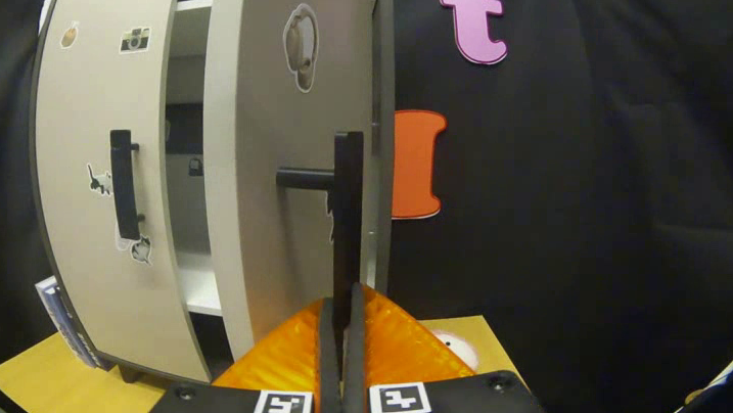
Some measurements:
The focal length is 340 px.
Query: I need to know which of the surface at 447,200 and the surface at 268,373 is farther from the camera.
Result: The surface at 447,200.
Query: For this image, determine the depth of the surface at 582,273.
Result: 461 millimeters.
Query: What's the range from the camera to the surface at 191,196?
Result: 332 millimeters.
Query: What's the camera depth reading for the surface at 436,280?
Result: 475 millimeters.
